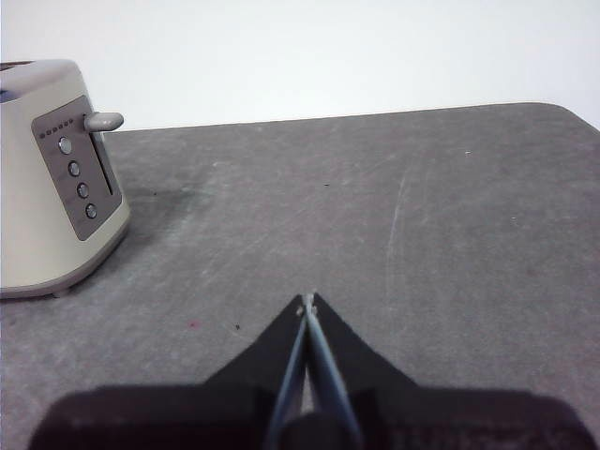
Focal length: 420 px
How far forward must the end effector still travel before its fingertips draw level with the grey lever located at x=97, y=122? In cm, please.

Roughly 27.3 cm.

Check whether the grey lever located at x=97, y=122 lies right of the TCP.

No.

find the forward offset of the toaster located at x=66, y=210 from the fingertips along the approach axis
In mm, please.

229 mm forward.

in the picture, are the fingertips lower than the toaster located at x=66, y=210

Yes.

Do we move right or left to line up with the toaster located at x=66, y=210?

Left, I think.

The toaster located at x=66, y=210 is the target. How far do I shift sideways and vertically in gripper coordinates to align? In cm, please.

It's 20.1 cm left and 4.5 cm down.

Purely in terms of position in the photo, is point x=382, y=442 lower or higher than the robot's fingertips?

Point x=382, y=442 is lower in the photo.

